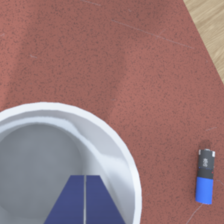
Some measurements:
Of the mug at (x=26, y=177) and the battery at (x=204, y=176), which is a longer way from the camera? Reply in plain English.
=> The battery is further away.
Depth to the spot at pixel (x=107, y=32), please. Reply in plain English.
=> About 9.2 in from the camera.
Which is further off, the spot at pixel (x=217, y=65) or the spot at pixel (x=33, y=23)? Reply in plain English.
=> It's the spot at pixel (x=217, y=65).
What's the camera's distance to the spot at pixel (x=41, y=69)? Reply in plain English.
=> Roughly 8.2 in.
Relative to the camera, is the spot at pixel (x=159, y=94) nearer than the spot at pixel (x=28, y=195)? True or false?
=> False
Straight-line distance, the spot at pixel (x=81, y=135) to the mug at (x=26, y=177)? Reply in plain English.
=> Approximately 2.8 in.
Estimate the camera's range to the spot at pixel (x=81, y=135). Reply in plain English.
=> 6.1 in or so.
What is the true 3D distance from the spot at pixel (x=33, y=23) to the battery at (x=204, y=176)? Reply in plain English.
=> 8.5 in
